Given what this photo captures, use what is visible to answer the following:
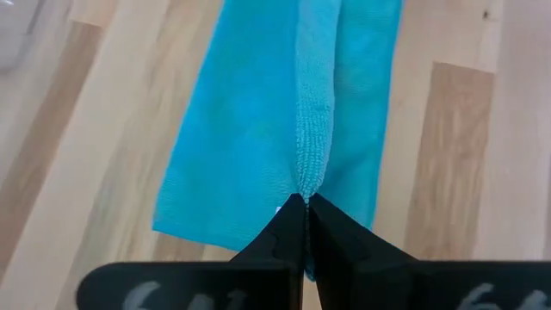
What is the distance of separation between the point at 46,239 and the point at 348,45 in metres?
0.260

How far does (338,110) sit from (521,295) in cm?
17.4

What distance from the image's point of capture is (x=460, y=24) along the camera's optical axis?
21.8cm

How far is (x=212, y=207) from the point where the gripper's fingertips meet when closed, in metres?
0.098

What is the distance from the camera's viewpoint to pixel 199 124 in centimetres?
20.1

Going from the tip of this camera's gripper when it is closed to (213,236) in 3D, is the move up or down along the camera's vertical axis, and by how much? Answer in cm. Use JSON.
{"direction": "down", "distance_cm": 3.3}

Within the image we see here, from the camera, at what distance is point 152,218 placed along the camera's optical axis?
194mm

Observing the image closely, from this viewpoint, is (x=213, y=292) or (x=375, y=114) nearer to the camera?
(x=213, y=292)

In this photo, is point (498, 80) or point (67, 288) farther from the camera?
point (498, 80)

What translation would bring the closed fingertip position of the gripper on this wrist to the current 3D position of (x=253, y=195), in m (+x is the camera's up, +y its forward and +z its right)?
(-0.006, 0.075, -0.026)

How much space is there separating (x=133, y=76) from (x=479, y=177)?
0.877 feet

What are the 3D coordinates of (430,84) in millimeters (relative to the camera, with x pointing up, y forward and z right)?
(55, 208, 114)

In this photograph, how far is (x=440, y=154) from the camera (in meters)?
0.198

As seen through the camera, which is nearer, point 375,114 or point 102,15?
point 375,114

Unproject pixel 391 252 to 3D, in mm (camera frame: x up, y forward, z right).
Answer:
(-21, 61, 25)

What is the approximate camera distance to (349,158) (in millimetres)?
195

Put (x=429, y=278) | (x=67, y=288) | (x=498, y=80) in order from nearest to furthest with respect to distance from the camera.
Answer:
(x=429, y=278) < (x=67, y=288) < (x=498, y=80)

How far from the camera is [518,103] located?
0.203m

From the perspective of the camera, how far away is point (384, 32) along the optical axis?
0.701 ft

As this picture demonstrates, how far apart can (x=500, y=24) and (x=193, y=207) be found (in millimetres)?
273

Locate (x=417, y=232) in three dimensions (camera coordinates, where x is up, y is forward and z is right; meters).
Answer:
(-0.051, 0.187, 0.095)

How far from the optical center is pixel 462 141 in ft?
0.653

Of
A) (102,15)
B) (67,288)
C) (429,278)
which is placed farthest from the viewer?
(102,15)

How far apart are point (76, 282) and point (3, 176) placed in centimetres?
9.8

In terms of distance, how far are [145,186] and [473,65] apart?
0.854 ft

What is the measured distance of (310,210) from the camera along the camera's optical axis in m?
0.090

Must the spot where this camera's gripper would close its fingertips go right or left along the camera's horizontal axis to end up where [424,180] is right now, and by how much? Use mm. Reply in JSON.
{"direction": "right", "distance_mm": 92}
